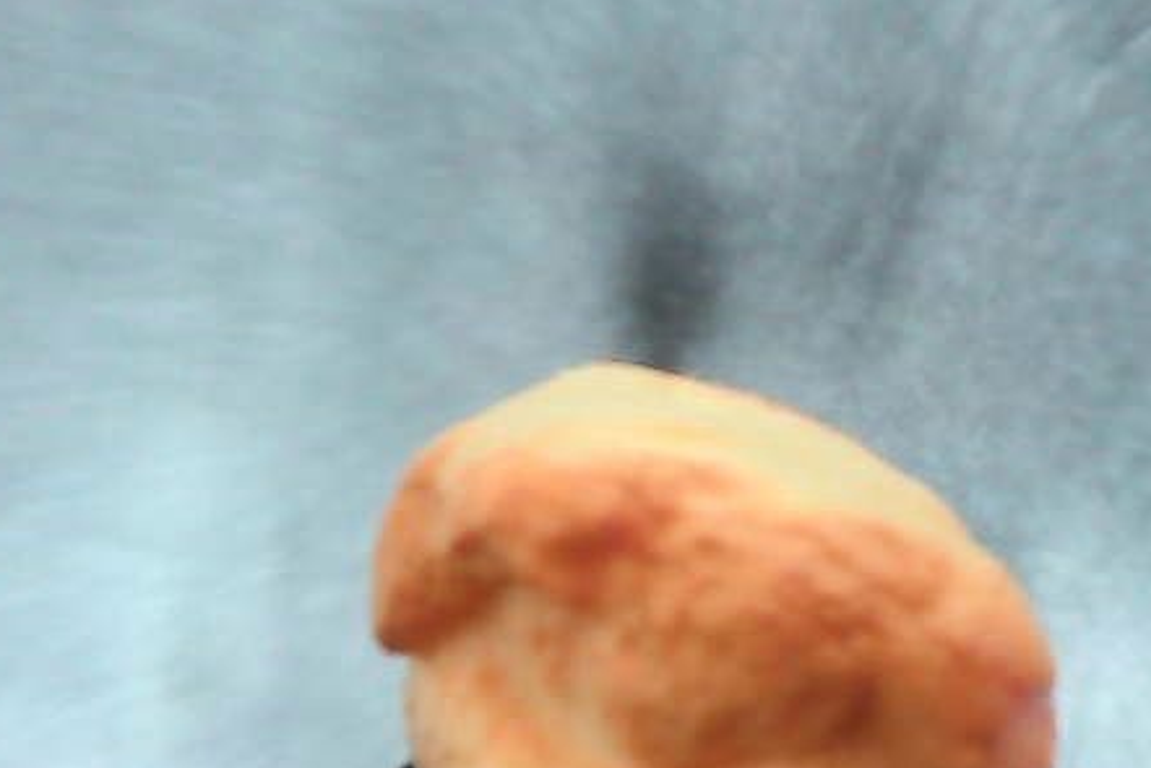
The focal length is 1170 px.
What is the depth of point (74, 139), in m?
0.16
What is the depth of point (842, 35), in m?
0.15
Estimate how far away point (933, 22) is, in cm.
14.5
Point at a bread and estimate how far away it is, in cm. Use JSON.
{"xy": [696, 696], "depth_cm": 7.7}
